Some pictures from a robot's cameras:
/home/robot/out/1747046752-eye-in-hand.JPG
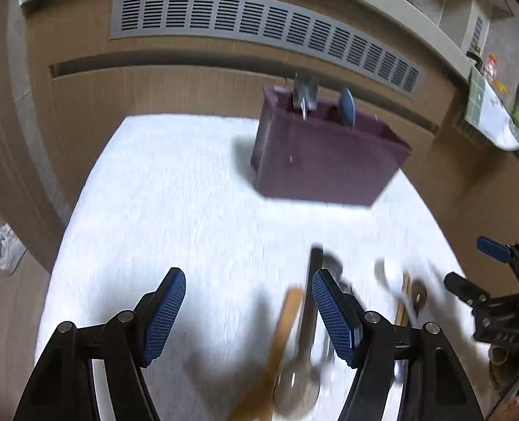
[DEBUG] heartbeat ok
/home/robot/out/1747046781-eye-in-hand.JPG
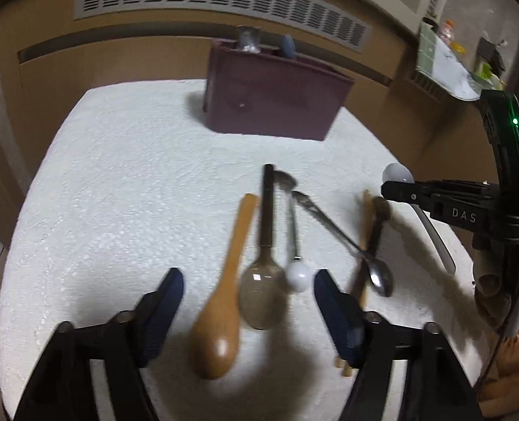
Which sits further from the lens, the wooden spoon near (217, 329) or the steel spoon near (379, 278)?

steel spoon

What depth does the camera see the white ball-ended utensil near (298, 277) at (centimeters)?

14.9

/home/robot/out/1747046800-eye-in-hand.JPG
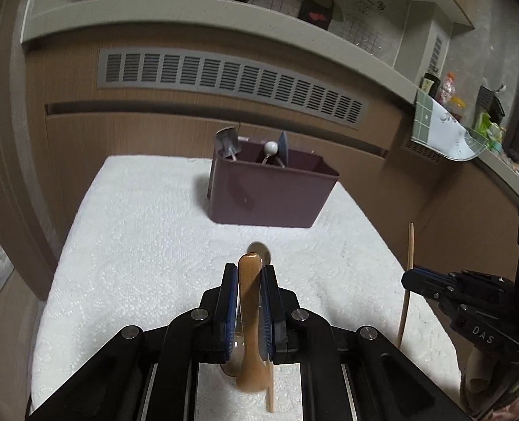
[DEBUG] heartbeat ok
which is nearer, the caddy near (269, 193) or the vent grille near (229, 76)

caddy

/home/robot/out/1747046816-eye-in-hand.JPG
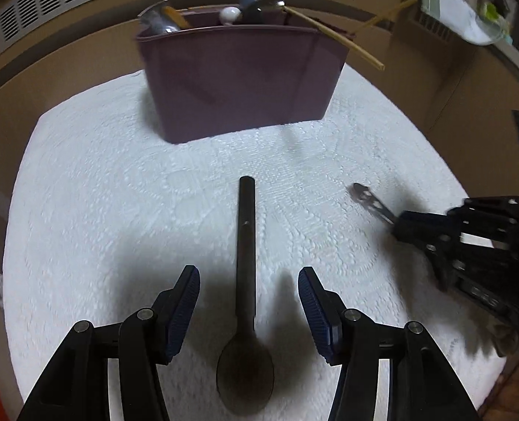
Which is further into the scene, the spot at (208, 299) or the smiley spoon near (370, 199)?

smiley spoon near (370, 199)

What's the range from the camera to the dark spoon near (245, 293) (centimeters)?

13.1

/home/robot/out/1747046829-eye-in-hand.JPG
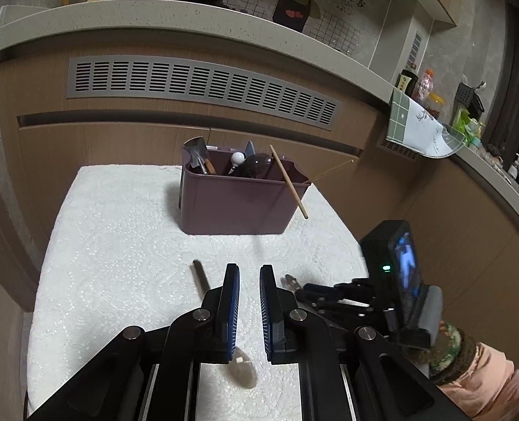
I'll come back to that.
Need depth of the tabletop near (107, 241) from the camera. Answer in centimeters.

25.5

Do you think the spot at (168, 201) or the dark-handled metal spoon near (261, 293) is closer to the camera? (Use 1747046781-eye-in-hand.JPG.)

dark-handled metal spoon near (261, 293)

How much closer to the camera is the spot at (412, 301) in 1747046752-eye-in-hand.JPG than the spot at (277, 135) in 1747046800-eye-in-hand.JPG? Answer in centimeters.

26.9

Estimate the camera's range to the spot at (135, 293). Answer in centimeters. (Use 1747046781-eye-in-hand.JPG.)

12.2

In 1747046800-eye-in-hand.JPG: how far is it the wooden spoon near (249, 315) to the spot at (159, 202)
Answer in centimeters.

26.4

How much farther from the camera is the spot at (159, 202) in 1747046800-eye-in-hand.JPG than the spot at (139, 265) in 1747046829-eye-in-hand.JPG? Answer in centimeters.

7.4

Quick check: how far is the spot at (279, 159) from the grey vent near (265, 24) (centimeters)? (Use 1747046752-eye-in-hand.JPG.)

23.3

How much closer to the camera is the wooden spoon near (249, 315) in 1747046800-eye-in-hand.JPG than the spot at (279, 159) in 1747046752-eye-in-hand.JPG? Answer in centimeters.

10.0

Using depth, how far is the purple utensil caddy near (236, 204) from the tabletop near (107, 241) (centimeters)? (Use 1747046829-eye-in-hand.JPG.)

18.9

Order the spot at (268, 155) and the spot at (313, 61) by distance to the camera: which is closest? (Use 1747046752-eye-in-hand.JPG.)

spot at (268, 155)

